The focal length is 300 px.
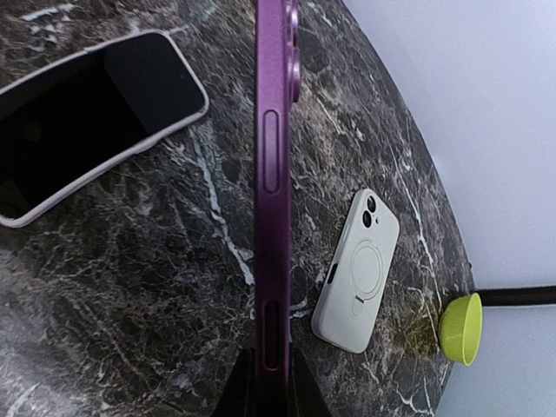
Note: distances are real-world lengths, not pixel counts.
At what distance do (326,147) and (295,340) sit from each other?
0.173 metres

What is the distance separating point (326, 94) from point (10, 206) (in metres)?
0.284

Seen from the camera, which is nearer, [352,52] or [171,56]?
[171,56]

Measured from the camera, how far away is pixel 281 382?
2.57 inches

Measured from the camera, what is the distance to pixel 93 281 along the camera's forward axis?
0.141 meters

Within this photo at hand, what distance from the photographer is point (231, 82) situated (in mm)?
218

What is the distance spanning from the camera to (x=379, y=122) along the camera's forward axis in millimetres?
345

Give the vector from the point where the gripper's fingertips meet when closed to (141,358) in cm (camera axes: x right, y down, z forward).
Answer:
(-7.6, 3.5, 5.5)

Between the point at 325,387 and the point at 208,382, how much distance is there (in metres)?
0.116

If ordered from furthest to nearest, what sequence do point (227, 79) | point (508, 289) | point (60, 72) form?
point (508, 289) → point (227, 79) → point (60, 72)

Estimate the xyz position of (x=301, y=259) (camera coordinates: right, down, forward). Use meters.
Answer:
(0.025, 0.040, 0.234)

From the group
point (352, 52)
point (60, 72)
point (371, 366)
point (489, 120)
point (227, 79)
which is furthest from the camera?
point (489, 120)

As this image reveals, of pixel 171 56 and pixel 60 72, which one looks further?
pixel 171 56

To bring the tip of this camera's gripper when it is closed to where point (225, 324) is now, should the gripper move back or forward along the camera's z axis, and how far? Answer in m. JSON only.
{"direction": "forward", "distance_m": 0.092}

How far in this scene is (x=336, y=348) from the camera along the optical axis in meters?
0.243

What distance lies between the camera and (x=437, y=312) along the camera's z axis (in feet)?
1.257

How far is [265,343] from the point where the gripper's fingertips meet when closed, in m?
0.036

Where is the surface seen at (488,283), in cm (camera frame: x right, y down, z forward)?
(50.4, 17.0, 54.3)

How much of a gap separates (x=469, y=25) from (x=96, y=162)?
18.80 inches

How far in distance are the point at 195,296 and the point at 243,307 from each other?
0.121 feet

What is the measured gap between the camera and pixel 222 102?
0.210 metres

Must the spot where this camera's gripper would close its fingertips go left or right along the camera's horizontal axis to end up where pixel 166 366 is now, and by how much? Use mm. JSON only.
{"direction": "left", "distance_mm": 63}

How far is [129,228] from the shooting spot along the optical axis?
0.522ft

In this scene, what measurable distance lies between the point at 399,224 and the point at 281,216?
0.283m

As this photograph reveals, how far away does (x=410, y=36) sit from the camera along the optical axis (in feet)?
1.216

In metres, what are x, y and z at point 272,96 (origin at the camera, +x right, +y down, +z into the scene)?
(0.001, -0.025, 0.062)

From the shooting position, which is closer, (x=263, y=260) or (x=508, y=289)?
(x=263, y=260)
